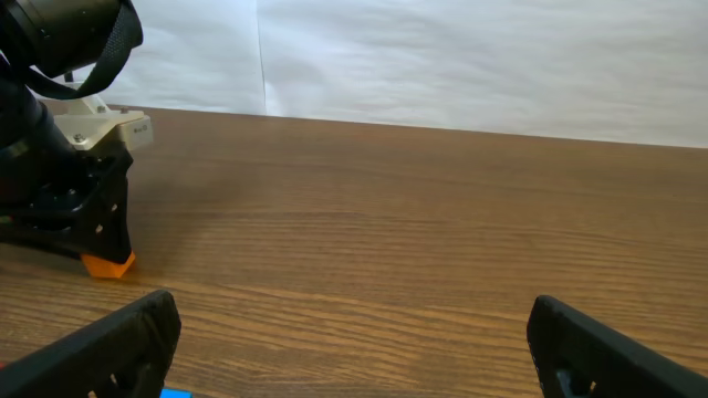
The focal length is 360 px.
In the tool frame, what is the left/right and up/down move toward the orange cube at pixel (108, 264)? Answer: It's 21.1 centimetres to the left and 11.8 centimetres down.
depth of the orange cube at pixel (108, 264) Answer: 30.6 centimetres from the camera.
